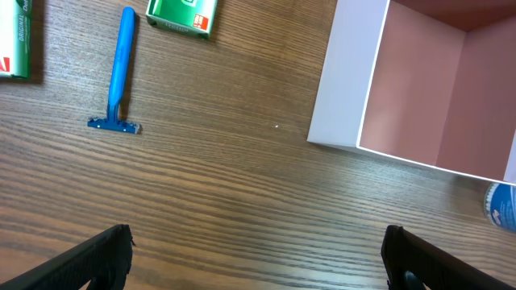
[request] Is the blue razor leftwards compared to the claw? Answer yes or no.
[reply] Yes
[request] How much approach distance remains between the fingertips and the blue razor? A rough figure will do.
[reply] 6 in
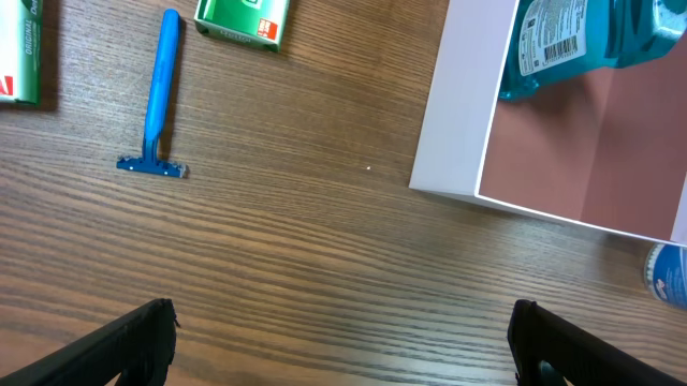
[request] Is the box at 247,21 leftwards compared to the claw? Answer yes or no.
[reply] Yes
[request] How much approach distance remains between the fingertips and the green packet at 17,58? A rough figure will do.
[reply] 6 in
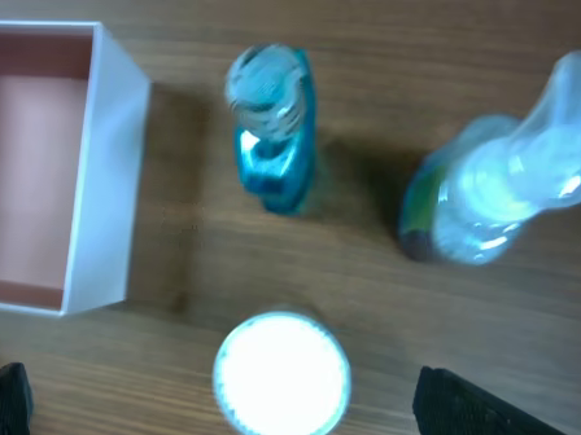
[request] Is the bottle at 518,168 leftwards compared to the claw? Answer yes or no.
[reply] No
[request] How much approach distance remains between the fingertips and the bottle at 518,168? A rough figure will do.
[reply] 3 in
